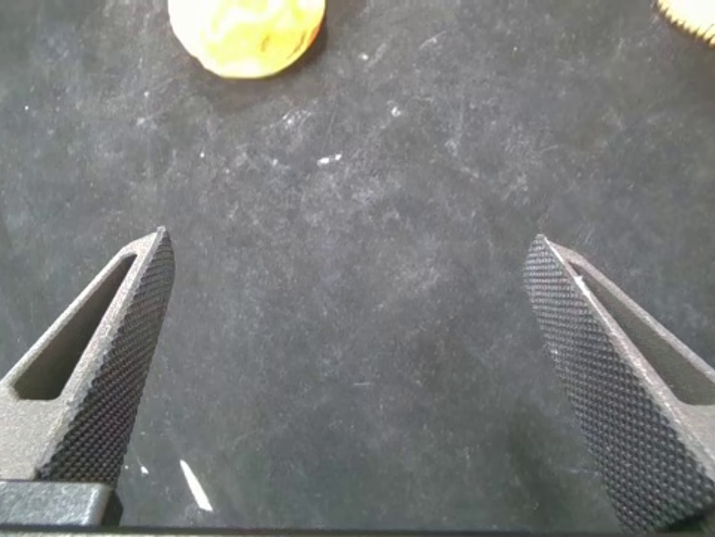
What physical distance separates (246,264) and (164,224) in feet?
0.163

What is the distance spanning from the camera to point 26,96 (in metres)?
0.270

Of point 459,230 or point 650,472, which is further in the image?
point 459,230

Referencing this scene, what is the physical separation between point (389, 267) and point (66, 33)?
0.253 meters

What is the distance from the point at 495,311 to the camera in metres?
0.186

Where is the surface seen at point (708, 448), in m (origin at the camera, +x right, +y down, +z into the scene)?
(0.051, 0.026, 0.075)

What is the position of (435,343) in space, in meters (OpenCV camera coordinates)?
(0.029, 0.028, 0.186)

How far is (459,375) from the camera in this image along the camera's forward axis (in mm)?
181

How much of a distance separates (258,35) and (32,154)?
0.486ft

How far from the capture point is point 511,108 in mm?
211

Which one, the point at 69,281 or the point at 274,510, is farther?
the point at 69,281

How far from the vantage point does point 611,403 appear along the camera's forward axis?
3.67 inches

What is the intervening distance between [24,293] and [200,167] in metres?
0.109

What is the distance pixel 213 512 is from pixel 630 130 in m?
0.219

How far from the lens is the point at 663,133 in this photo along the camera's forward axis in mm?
197

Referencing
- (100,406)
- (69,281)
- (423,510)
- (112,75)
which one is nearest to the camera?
(100,406)

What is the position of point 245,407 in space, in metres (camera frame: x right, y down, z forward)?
(-0.045, 0.056, 0.189)

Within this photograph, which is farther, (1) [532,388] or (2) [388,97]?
(2) [388,97]

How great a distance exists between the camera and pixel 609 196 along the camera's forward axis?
193 millimetres

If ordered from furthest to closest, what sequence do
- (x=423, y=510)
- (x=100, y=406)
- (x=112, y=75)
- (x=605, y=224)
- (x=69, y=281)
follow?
1. (x=112, y=75)
2. (x=69, y=281)
3. (x=605, y=224)
4. (x=423, y=510)
5. (x=100, y=406)

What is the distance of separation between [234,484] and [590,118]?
20.2 cm

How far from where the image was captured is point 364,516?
0.170 metres

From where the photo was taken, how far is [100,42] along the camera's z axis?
0.272 meters
